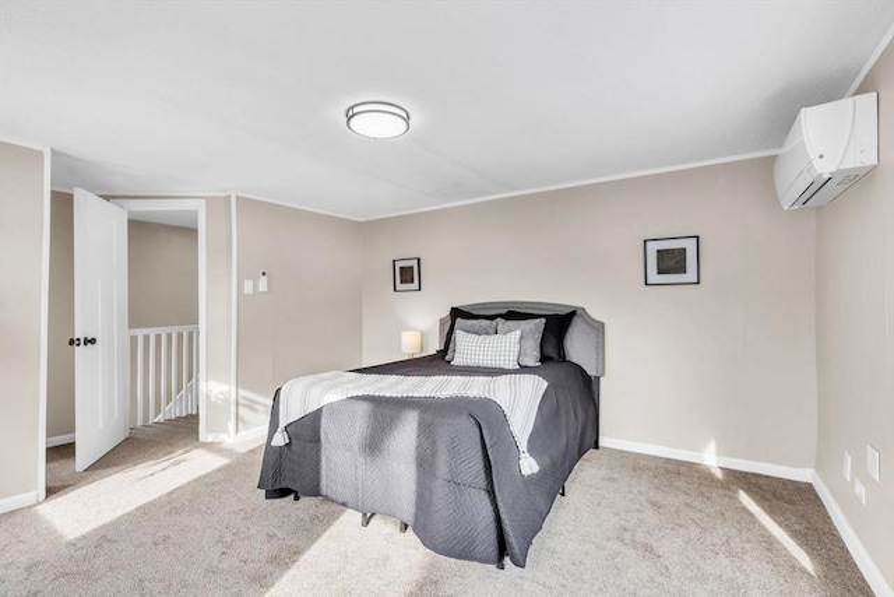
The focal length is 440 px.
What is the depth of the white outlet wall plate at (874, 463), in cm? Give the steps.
Endpoints: (873, 446), (873, 480)
Actual span ~ 14.6 cm
Span in the image = 480 - 446 = 34 px
Distance from the camera = focal length * actual span / span in the image = 440 * 14.6 / 34 = 188.9 cm
